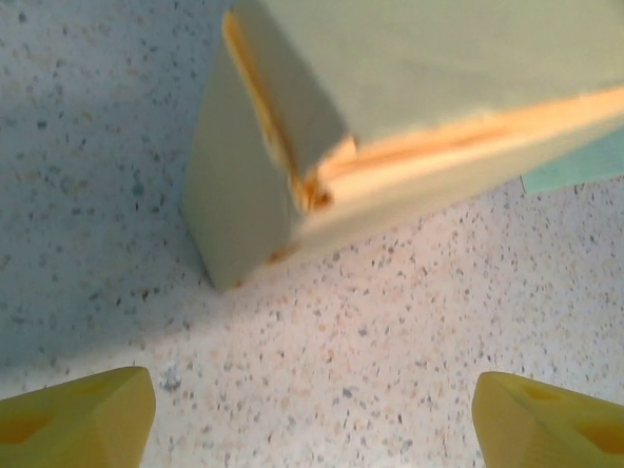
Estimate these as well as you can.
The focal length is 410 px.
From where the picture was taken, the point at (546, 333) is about 0.225 m away.
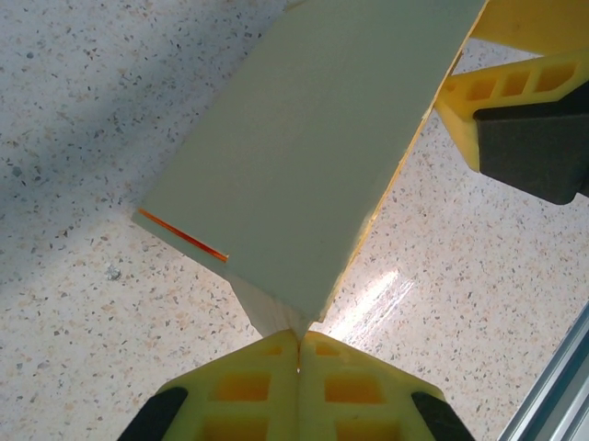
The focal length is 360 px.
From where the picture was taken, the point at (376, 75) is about 0.109 m away.
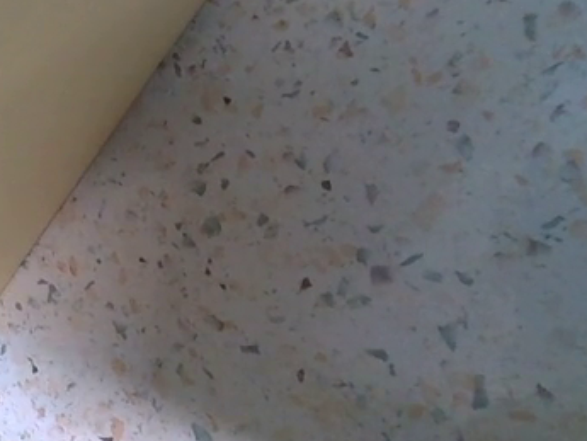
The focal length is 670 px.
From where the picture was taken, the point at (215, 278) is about 0.111 m away.
